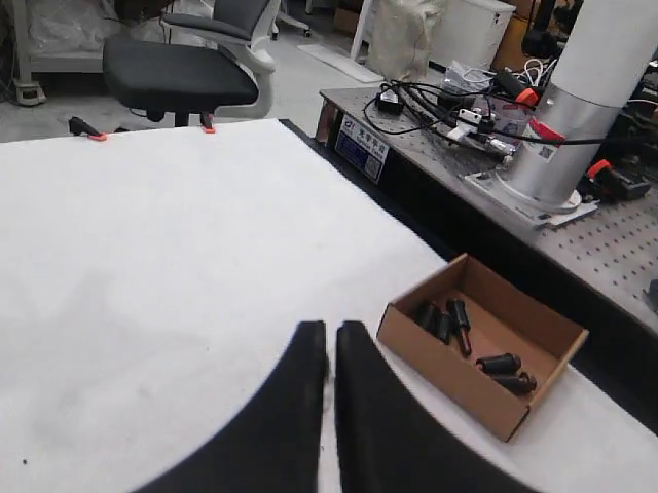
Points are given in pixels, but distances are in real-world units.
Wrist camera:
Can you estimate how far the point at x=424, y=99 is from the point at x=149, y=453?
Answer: 738 mm
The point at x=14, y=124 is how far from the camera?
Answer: 2040 mm
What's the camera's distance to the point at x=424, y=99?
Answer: 915 mm
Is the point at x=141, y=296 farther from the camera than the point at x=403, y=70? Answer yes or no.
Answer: No
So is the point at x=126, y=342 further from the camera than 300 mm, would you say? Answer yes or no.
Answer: Yes
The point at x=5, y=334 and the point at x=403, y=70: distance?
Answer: 3775 mm
